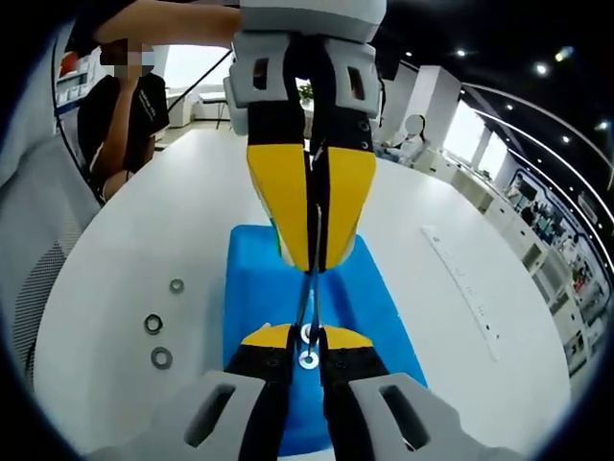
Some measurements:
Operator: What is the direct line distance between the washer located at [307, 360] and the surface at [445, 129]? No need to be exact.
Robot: They're about 482 centimeters apart.
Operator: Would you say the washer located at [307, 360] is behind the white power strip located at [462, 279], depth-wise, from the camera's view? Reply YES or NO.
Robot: NO
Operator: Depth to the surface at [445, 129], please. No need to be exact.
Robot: Somewhere near 317 centimeters.
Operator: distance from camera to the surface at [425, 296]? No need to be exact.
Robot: 23 centimeters.
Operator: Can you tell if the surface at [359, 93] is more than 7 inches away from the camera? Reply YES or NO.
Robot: NO
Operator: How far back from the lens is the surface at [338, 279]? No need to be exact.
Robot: I'd estimate 21 centimeters.
